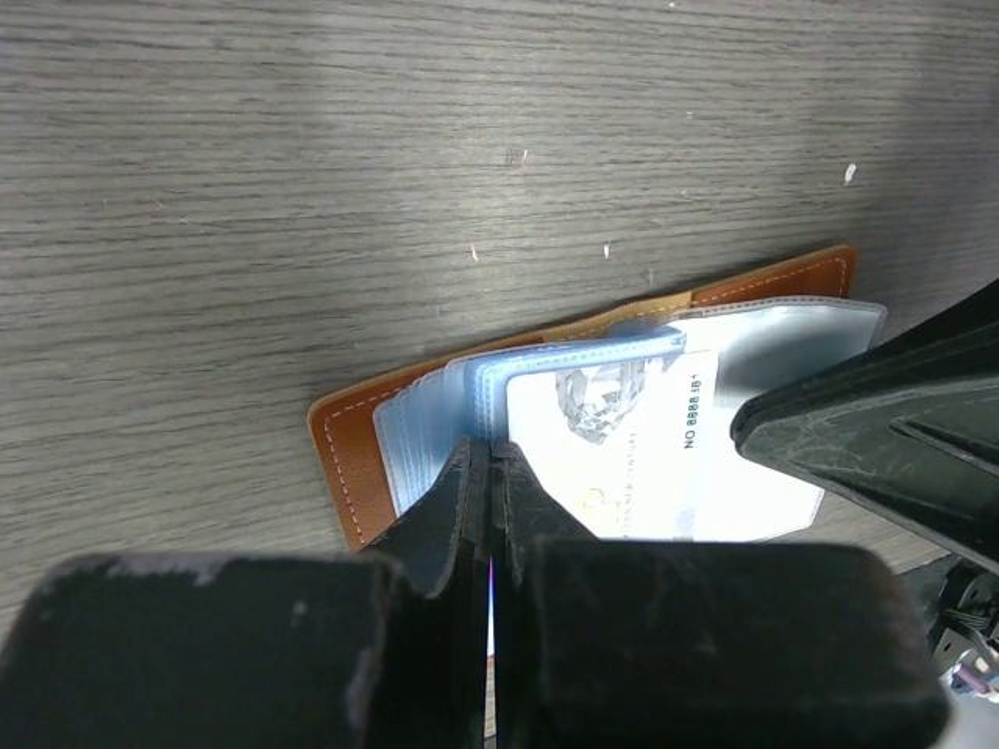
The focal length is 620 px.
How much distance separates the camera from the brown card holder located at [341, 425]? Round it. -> The range from the camera to the brown card holder is 14 centimeters.
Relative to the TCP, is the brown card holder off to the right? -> no
